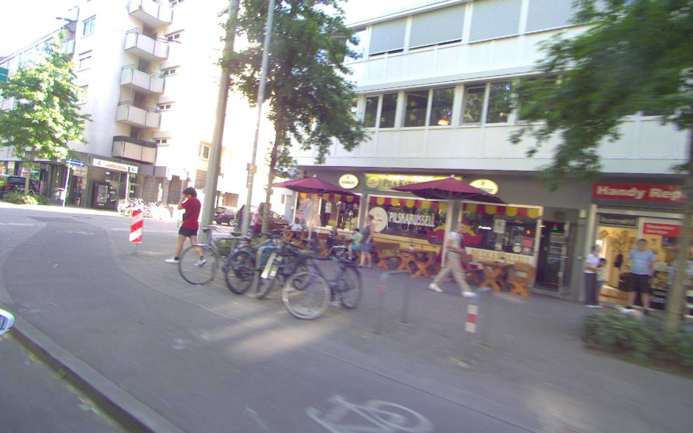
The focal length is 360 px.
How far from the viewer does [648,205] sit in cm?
945

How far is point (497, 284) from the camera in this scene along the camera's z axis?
33.9 feet

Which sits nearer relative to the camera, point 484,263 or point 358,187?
point 484,263

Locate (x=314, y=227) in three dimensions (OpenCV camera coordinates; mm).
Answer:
(-1493, 58, 15952)

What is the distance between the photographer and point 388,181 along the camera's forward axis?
1404cm

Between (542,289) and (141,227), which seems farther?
(542,289)

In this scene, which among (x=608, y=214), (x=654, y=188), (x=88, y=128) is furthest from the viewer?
(x=88, y=128)

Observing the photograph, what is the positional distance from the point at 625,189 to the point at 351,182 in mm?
9109

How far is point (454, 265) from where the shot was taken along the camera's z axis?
28.2ft

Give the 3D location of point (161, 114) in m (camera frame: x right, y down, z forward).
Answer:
(-14.79, -8.51, 28.29)

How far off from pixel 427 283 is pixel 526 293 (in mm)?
2710

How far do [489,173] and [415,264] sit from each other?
3.89 metres

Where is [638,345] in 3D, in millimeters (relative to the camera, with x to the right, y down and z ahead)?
(4089, 1613, 5018)

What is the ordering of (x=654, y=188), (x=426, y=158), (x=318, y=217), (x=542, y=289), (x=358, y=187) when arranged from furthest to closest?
(x=318, y=217) > (x=358, y=187) > (x=426, y=158) > (x=542, y=289) > (x=654, y=188)

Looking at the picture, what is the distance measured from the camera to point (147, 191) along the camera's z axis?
94.7ft

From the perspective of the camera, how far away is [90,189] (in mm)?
26667

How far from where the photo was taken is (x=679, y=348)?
196 inches

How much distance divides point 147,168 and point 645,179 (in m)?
30.4

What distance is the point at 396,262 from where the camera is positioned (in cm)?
1368

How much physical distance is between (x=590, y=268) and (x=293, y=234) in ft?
33.5

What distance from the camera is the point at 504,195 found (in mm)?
11711

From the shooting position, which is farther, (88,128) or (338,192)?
(88,128)

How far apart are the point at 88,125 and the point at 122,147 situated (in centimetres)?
363
